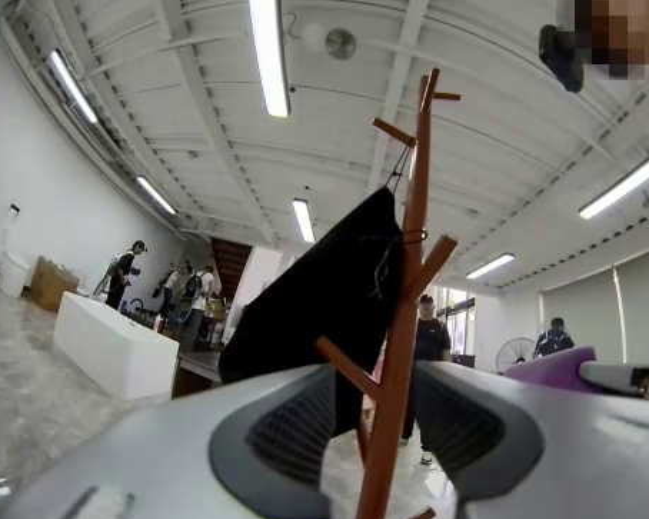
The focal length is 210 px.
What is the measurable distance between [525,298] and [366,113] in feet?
15.506

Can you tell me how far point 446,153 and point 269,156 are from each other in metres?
2.035

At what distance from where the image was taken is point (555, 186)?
1.358 m

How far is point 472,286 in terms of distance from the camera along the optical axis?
407.0 cm

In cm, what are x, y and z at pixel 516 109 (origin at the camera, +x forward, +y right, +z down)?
(102.7, 140.0, -120.6)

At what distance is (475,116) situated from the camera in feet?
4.151

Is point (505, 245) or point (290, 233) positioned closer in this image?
point (505, 245)

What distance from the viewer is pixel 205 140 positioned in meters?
2.563

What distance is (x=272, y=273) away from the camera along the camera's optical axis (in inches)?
204.47

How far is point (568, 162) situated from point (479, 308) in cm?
444.3

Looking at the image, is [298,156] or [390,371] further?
[298,156]

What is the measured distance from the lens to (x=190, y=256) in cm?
539.5

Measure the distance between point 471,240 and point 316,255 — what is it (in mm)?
3484

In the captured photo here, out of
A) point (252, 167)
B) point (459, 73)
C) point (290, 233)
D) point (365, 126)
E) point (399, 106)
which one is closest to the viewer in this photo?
point (459, 73)

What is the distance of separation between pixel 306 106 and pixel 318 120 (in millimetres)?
174

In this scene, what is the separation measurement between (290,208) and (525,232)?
11.946 ft

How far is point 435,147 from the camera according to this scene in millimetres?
1703

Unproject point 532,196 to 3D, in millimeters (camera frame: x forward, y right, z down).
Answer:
(1660, 2295, -747)

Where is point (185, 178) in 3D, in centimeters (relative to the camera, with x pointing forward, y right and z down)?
(354.4, -250.2, -139.3)

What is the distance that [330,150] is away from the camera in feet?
7.202

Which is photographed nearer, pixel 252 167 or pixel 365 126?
pixel 365 126

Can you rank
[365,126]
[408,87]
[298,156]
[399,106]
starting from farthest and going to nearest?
1. [298,156]
2. [365,126]
3. [399,106]
4. [408,87]

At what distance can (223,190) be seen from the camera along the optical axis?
11.798 ft
